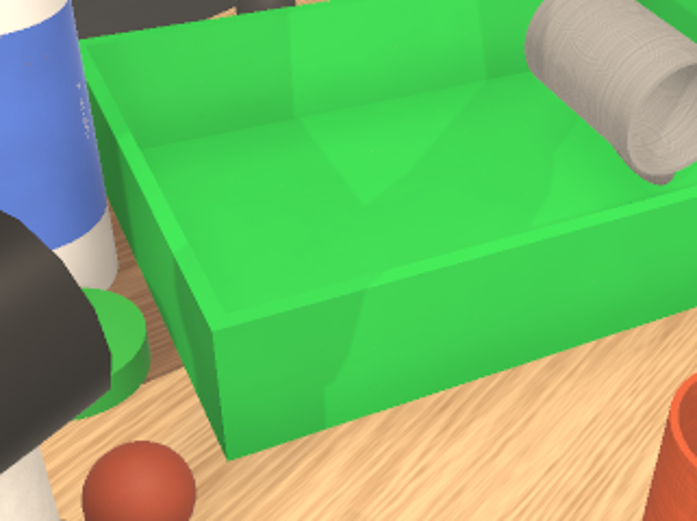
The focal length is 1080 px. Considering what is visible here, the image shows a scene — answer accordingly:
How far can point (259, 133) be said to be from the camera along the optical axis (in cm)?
67.6

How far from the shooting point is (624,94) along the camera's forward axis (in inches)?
21.55

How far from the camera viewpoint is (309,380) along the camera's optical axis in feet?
1.517

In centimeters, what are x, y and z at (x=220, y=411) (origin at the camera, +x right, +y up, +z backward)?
(-5.2, -6.2, -45.5)

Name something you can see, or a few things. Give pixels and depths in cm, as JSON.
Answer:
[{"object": "ball", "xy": [140, 496], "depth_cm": 41.3}]

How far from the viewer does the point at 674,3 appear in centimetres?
68.9

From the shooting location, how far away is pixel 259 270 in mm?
570

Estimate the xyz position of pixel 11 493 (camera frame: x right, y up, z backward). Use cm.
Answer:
(-9.4, -6.6, -31.6)

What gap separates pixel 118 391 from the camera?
49.6 cm

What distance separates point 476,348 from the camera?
0.494 meters

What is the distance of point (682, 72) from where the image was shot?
59.8 cm
